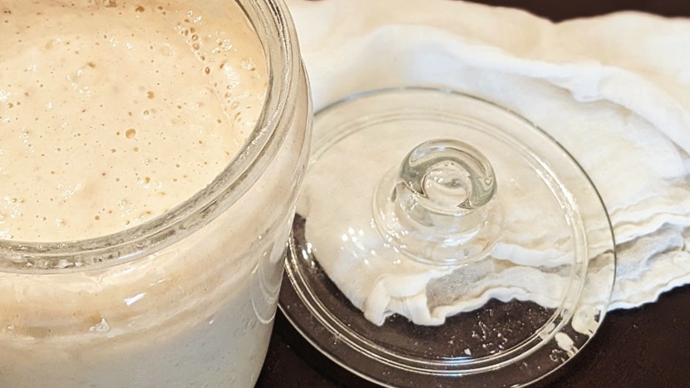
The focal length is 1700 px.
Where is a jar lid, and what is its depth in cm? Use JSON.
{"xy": [443, 245], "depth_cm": 53.4}
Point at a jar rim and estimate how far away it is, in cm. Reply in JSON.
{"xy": [22, 251], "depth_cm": 38.7}
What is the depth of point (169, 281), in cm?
40.6
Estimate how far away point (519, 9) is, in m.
0.594
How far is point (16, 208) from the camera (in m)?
0.426
